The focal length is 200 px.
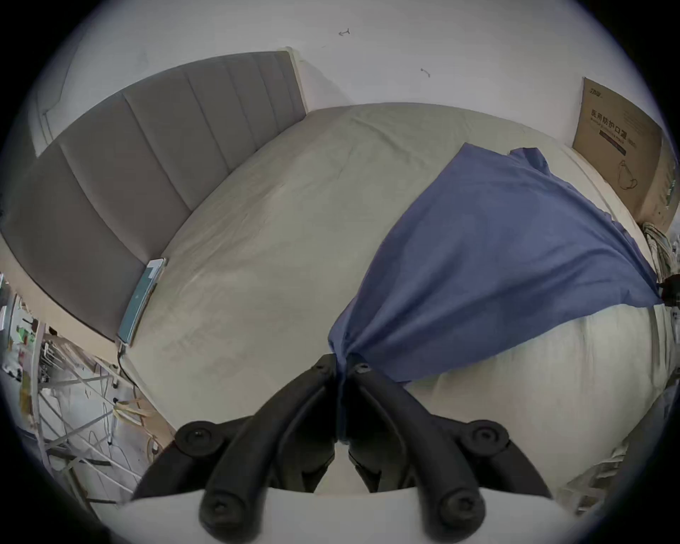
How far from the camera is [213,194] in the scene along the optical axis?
39.1cm

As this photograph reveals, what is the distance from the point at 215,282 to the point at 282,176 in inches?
9.43

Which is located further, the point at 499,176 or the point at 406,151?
the point at 406,151

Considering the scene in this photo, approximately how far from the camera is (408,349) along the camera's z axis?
0.145 m

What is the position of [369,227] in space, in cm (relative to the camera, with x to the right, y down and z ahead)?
(3.4, -5.3, 22.8)

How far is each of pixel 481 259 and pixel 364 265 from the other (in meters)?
0.125

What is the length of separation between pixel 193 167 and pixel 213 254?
274mm

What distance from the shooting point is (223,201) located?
1.148 ft

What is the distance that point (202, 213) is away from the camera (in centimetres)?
34.6

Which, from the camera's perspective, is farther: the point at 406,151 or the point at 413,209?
the point at 406,151

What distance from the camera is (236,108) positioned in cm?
39.3

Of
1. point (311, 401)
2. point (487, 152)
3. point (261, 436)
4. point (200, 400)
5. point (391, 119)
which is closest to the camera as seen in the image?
point (261, 436)

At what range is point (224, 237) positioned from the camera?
0.271 meters

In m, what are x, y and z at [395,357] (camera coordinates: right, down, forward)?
(0.042, 0.065, 0.143)

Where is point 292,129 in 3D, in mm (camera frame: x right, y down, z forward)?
(-173, -518, 597)

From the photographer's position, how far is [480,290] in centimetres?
15.6

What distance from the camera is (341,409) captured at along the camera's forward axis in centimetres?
8.5

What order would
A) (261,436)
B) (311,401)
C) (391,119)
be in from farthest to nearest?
(391,119) → (311,401) → (261,436)

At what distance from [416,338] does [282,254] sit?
168 millimetres

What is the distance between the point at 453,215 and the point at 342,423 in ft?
0.784

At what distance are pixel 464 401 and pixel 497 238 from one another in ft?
0.580

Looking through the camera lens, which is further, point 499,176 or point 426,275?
point 499,176

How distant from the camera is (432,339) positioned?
146 millimetres
